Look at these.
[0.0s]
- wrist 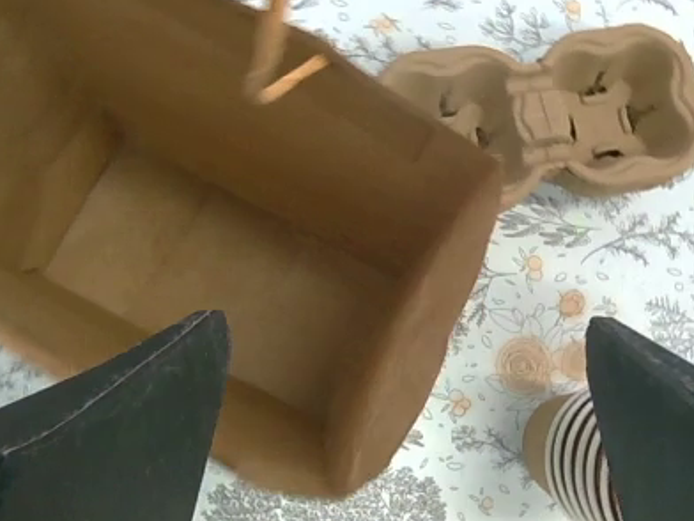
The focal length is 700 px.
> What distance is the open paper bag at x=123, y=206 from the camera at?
Approximately 45.9 cm.
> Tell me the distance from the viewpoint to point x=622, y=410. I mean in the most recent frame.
I'd say 11.8 cm.
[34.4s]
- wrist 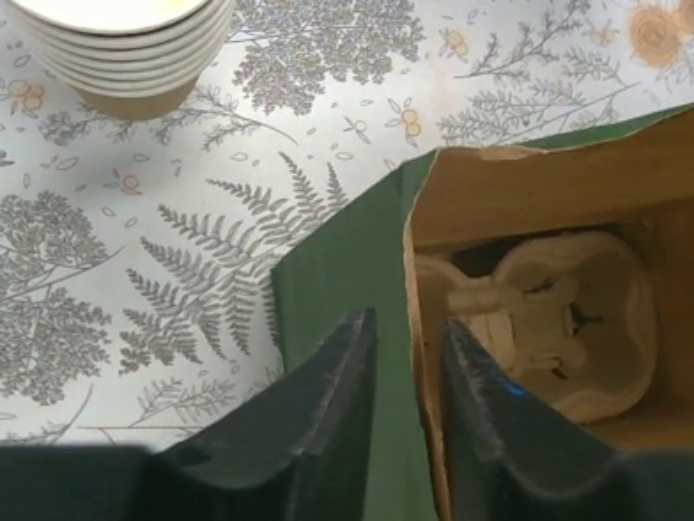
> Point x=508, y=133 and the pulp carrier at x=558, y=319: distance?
Approximately 12.3 cm.
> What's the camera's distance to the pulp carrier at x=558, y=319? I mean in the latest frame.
The camera is 39.1 cm from the pulp carrier at x=558, y=319.
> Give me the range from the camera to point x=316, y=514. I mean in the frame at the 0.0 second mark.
Roughly 44.5 cm.
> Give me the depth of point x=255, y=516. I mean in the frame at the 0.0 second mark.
Point x=255, y=516 sits about 44.3 cm away.
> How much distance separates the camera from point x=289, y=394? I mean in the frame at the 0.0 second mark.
Looks like 44.8 cm.
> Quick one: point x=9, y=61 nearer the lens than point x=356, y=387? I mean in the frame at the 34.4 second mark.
no
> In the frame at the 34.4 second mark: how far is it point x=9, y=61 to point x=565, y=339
Best guess: 33.4 cm.
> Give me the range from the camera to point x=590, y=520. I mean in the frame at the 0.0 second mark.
Around 32.7 cm.
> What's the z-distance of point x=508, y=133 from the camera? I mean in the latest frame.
About 43.3 cm from the camera.
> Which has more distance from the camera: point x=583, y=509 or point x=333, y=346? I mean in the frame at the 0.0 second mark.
Point x=333, y=346.
